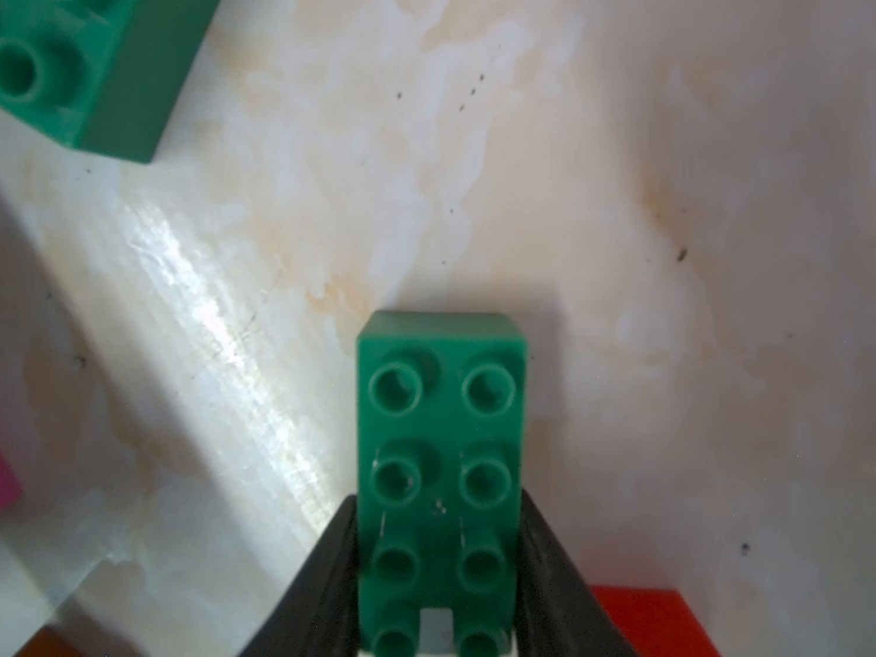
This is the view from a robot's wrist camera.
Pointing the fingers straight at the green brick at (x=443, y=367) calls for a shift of 0.001 meters to the right and 0.043 meters up.
